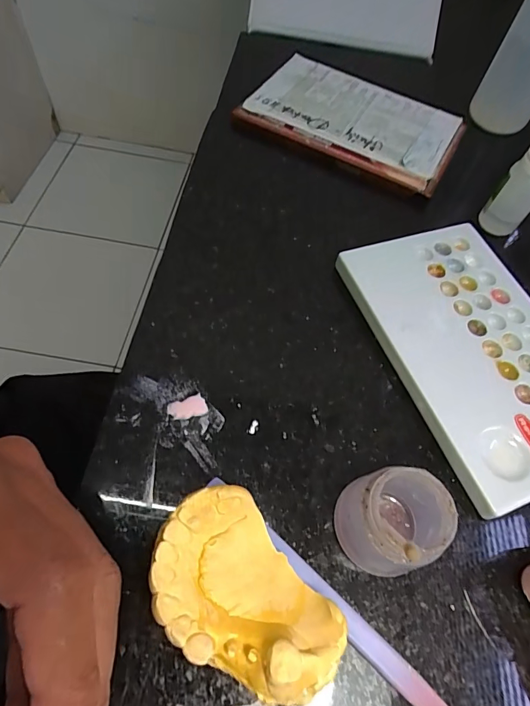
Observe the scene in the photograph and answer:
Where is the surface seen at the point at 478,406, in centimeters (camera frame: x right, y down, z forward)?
(10.3, 2.6, 20.2)

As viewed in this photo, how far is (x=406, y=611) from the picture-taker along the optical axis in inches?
6.55

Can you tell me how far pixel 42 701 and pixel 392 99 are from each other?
1.258ft

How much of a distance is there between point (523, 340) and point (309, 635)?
0.596 ft

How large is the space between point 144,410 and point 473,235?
220mm

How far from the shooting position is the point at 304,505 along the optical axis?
7.17 inches

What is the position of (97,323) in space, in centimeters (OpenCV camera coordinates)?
(-64.8, -11.5, 160.6)

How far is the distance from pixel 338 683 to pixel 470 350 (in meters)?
0.162

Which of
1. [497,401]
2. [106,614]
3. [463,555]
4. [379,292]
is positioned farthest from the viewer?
[379,292]

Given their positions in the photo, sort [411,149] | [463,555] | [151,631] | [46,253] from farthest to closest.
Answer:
[46,253]
[411,149]
[463,555]
[151,631]

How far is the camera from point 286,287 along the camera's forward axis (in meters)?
0.242

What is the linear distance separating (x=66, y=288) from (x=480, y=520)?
1.518 m

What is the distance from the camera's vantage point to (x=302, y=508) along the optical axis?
182 millimetres

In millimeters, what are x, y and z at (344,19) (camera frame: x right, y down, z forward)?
(111, -468, 583)

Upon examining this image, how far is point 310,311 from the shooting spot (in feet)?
0.767

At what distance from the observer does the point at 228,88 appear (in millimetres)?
340

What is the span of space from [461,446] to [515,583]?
2.29 inches

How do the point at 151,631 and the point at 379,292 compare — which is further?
the point at 379,292

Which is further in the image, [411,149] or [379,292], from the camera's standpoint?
[411,149]

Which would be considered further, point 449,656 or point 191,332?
point 191,332

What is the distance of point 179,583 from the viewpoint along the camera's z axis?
0.460ft

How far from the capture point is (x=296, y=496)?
0.184 m

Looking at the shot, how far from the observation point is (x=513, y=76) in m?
0.308
